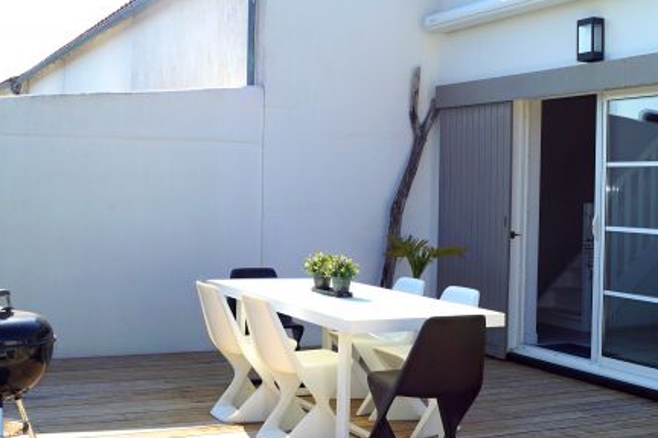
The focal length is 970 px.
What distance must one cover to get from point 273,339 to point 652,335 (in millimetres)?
3350

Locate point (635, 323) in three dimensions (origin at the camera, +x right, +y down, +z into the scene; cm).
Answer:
(238, 80, 763)

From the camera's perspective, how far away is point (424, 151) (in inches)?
380

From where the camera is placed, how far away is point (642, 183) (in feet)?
24.7

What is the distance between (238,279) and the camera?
24.5ft

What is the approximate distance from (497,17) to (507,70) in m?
0.49

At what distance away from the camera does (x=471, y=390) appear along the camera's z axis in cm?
520

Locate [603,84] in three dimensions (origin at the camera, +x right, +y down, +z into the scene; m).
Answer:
(2.15, -1.06, 7.58)

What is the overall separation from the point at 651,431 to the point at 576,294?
476cm

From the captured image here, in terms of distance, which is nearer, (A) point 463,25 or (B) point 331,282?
(B) point 331,282

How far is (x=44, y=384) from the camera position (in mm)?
7363

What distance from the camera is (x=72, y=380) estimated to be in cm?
749

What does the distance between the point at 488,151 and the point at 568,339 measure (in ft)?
6.46

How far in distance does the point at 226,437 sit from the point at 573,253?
636 cm

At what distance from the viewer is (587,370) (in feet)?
26.1

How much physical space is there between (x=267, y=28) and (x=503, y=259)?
9.90 ft

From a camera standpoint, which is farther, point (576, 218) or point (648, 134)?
point (576, 218)

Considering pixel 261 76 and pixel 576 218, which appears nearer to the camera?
pixel 261 76

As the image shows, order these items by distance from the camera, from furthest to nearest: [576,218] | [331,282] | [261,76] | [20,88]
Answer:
[20,88], [576,218], [261,76], [331,282]

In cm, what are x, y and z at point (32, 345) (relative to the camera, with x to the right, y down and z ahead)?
(-133, 57, 436)

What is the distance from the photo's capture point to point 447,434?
17.2 ft

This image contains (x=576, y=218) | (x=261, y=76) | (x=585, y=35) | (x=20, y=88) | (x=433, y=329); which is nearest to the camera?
(x=433, y=329)

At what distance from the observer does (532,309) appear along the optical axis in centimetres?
888
